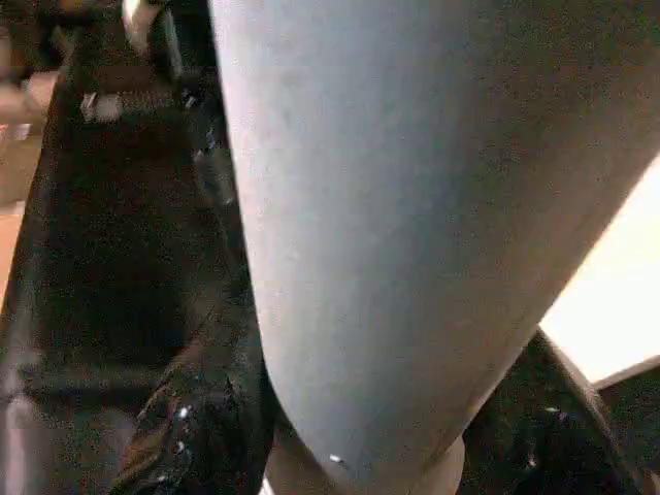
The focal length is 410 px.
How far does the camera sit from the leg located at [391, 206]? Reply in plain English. Looks like 4cm.
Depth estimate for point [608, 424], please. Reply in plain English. Point [608, 424] sits about 7cm away.
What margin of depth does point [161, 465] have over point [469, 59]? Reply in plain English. Point [161, 465] is farther by 3cm.
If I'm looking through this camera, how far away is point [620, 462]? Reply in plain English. Roughly 6cm from the viewpoint.
